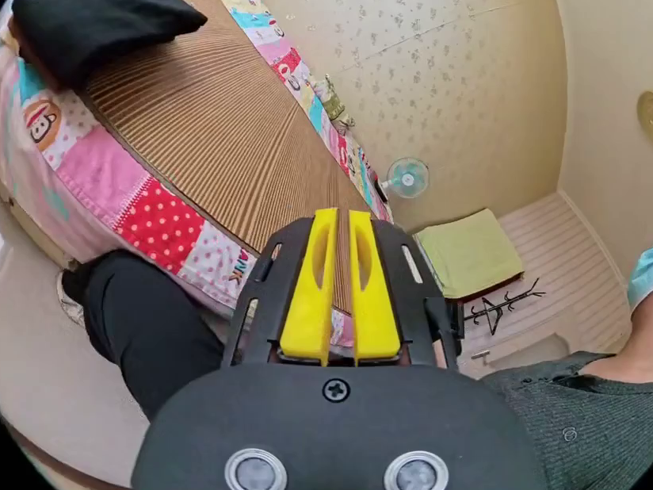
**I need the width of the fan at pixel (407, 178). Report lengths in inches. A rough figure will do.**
The estimated width of the fan at pixel (407, 178) is 15 inches.

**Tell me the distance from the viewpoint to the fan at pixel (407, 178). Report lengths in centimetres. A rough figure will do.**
The camera is separated from the fan at pixel (407, 178) by 203 centimetres.

